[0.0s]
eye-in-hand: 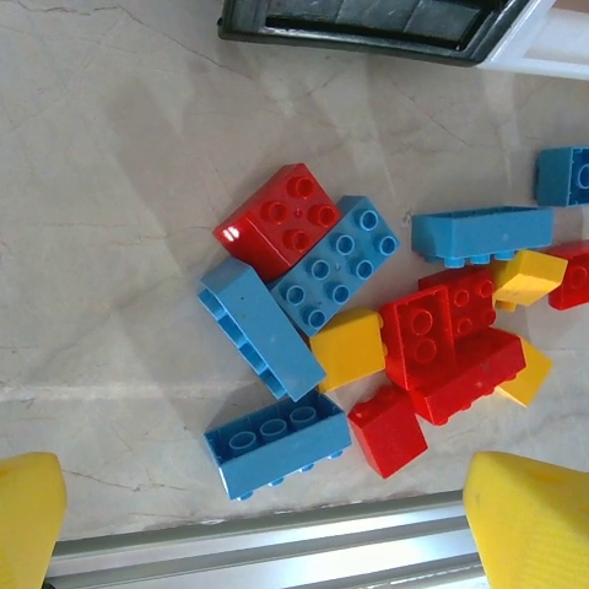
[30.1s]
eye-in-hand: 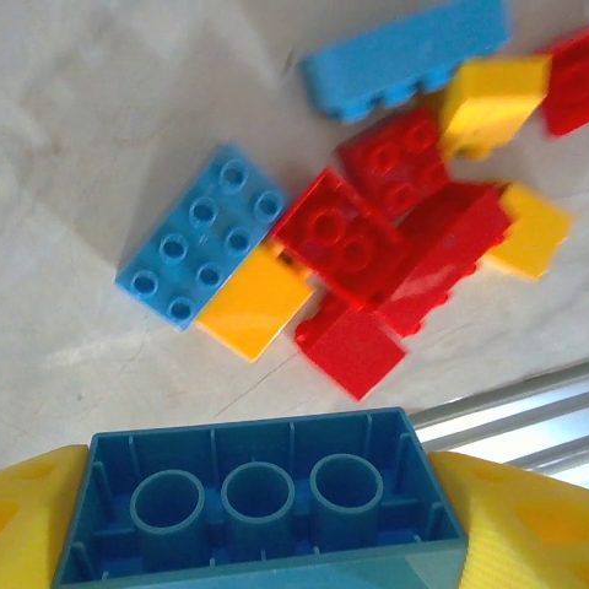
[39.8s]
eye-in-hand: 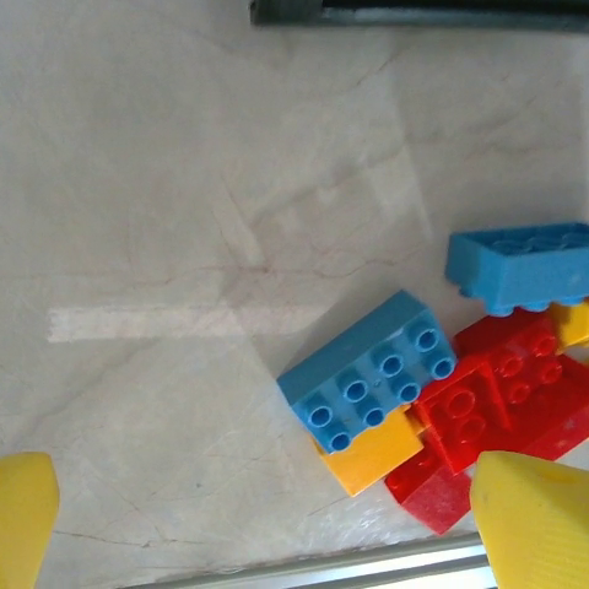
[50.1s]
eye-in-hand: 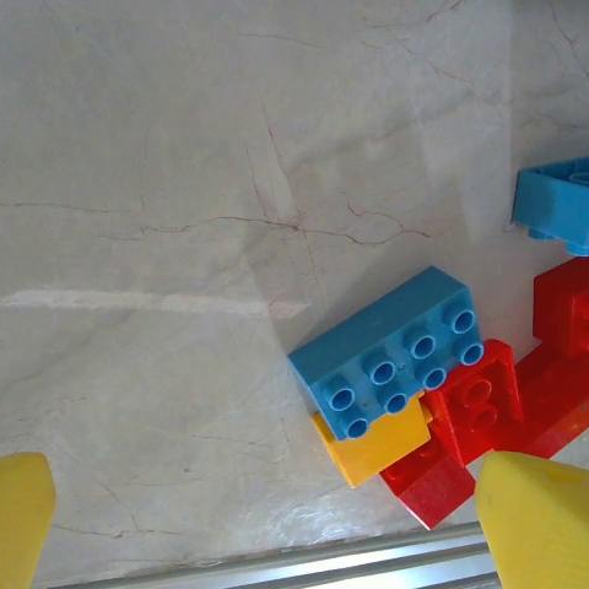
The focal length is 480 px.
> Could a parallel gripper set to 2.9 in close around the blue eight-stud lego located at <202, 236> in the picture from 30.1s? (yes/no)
Yes
